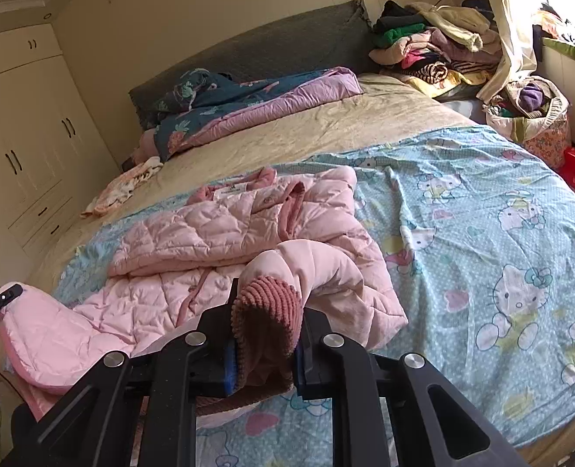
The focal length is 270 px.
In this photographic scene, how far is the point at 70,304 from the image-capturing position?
50.2 centimetres

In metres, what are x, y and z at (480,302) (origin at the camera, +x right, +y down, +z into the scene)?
(0.222, 0.081, 0.239)

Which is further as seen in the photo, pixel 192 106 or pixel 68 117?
pixel 68 117

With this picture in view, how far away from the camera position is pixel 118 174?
2644 mm

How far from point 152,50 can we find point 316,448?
2831mm

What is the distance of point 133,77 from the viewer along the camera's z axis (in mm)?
1986

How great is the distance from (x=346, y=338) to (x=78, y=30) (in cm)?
345.4

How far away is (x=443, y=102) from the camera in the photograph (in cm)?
127.2

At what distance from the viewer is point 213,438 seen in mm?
223

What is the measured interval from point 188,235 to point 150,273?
125 mm

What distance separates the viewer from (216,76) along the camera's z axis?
164.1 centimetres

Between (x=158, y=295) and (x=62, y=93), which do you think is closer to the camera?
(x=158, y=295)

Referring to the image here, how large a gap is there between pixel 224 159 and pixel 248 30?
1622 millimetres

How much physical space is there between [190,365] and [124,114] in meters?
3.02

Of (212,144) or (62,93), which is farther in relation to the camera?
(62,93)

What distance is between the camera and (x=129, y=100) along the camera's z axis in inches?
83.91

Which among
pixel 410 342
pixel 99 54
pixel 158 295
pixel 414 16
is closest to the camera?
pixel 410 342

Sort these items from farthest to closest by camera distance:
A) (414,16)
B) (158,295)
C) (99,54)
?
(99,54), (414,16), (158,295)

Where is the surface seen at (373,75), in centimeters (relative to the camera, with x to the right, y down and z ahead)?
(60.4, -104.5, 150.1)

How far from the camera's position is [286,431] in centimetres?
21.6

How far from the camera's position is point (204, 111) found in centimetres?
140.5

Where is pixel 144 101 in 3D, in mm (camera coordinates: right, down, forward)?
(-1267, -1190, 1944)

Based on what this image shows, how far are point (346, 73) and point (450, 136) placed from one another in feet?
2.94
